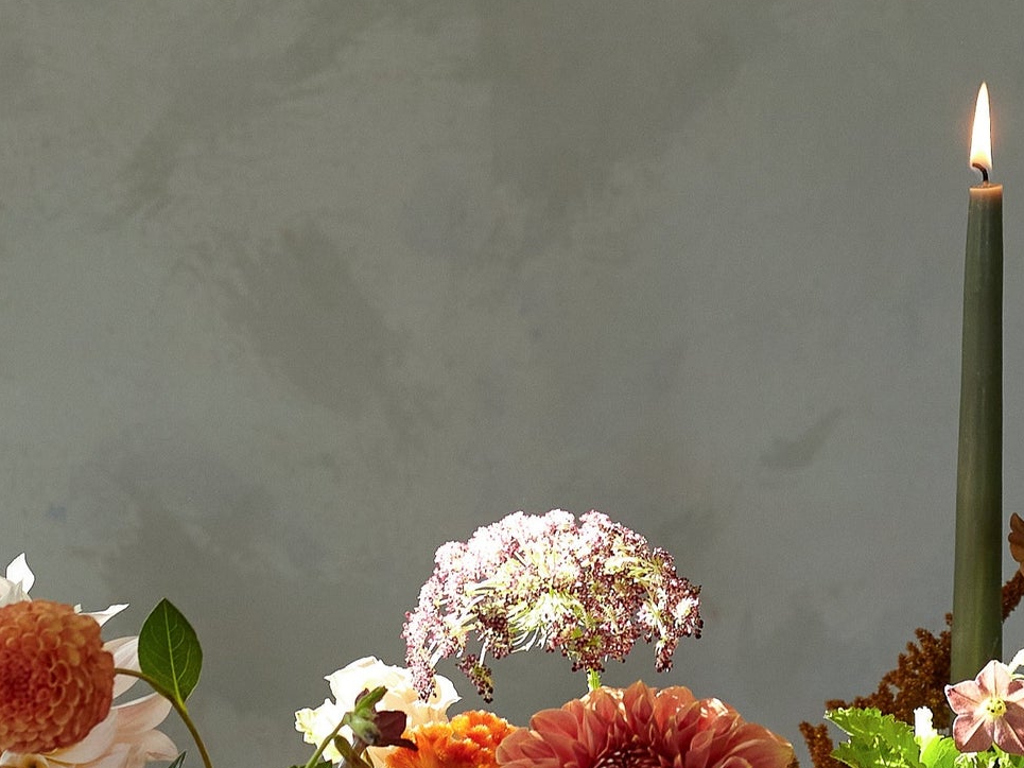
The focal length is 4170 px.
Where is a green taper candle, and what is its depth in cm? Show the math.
Position in the image: (981, 417)
Edge pixels: (971, 674), (986, 86)
Size in pixels = √((986 − 971)² + (674 − 86)²) = 588 px
Physical size ≈ 23.3 cm
Distance from the camera = focal length × physical size / size in pixels = 4170 × 23.3 / 588 = 165.2 cm
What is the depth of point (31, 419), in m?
2.26
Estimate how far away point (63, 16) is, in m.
2.25
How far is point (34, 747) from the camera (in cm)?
153.4
